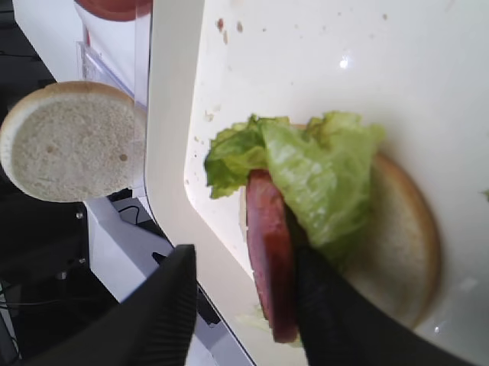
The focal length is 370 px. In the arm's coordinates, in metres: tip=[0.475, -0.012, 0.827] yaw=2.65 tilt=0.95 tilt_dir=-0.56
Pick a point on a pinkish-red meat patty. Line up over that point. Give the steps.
Pinkish-red meat patty: at (269, 260)
Where the gripper would land: (348, 232)
Gap right in the picture ≈ 0.007 m, after correcting for the viewing angle (in raw pixels, the point is left of the landing spot)
Gap up in the picture ≈ 0.007 m, after correcting for the viewing angle (in raw pixels, the point is below the landing spot)
Picture right, in the arm's axes = (cos(yaw), sin(yaw)) = (cos(2.65), sin(2.65)) = (-0.882, 0.472)
Picture up, in the arm's axes = (-sin(yaw), cos(yaw)) = (-0.472, -0.882)
Move = gap right × picture right + gap up × picture up = 0.007 × (-0.882, 0.472) + 0.007 × (-0.472, -0.882) = (-0.009, -0.003) m
New position = tip + move = (0.475, -0.012) + (-0.009, -0.003) = (0.466, -0.015) m
Length of the move = √((-0.009)² + (-0.003)²) = 0.009 m
Lined up already (within 0.02 m)? 0.009 < 0.02, so yes
